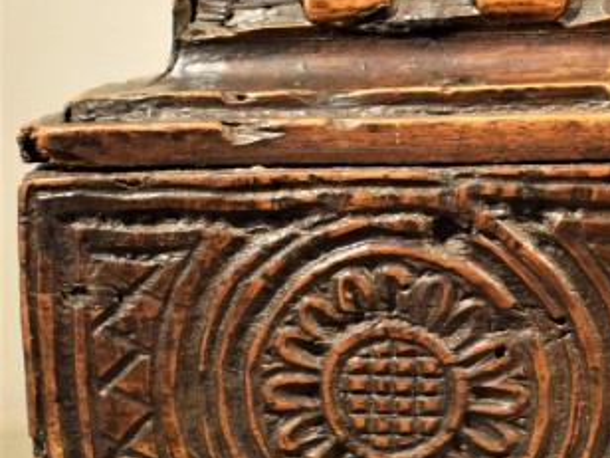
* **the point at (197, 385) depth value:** 49.1 cm
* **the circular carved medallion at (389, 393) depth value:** 48.7 cm
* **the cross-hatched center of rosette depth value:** 48.7 cm
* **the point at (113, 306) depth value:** 48.9 cm
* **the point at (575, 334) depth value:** 48.1 cm
